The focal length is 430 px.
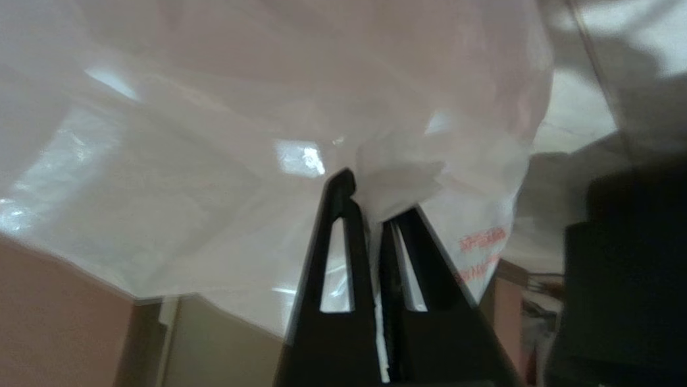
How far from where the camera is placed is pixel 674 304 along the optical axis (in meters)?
0.282

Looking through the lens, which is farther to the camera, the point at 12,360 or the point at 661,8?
the point at 12,360

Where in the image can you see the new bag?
(231, 123)

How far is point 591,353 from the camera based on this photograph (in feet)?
1.060

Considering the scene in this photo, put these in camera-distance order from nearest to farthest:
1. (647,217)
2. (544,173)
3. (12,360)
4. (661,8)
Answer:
1. (661,8)
2. (12,360)
3. (647,217)
4. (544,173)

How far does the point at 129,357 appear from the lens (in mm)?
332

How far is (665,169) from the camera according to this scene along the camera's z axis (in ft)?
1.085

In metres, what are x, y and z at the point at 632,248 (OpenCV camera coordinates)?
(0.214, 0.041, 0.327)

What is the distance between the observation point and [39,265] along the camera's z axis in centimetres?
29.4

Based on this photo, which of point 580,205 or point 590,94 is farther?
point 580,205

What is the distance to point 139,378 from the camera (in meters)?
0.339

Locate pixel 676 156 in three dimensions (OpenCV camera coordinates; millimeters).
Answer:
(235, -26, 314)

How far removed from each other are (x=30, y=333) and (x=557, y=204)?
48.2 cm

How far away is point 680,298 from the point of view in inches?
11.07

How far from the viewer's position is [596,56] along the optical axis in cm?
25.1

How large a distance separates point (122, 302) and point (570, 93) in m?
0.362

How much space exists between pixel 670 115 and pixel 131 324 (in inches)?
16.18

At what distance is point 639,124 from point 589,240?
0.366 ft
